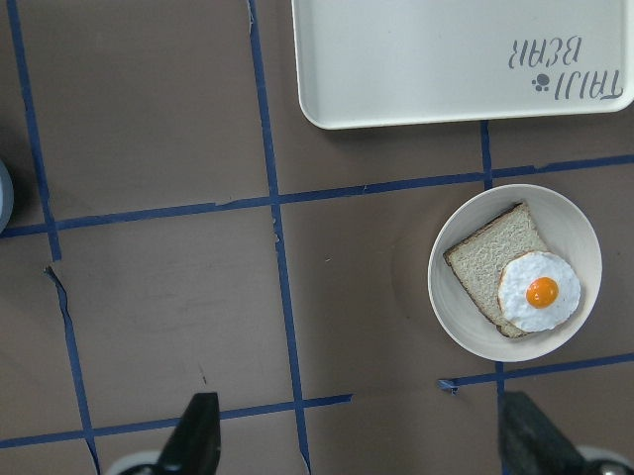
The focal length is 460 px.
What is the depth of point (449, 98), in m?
0.50
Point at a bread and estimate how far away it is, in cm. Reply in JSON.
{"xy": [478, 259], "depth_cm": 50.8}
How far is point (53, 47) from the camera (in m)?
0.47
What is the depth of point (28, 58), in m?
0.47
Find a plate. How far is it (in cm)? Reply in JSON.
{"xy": [565, 228], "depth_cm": 51.9}
